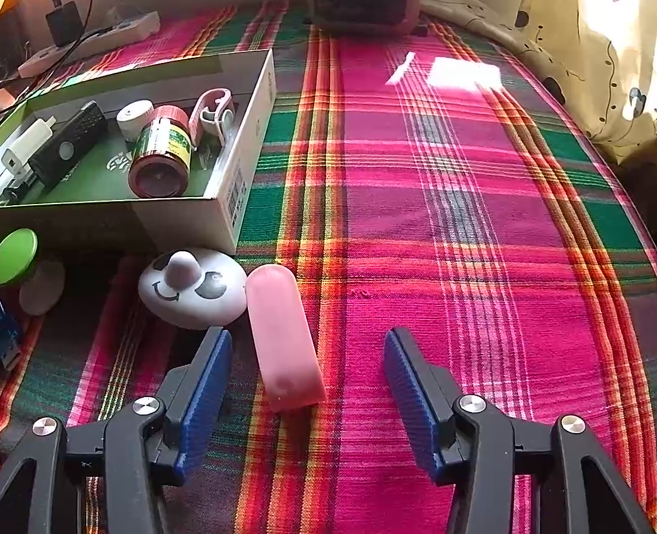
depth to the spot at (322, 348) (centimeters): 12.9
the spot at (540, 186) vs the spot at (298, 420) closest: spot at (298, 420)
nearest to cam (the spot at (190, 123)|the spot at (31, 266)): spot at (31, 266)
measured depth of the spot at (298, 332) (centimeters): 11.0
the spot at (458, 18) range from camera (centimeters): 34.9
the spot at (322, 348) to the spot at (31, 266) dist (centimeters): 13.2
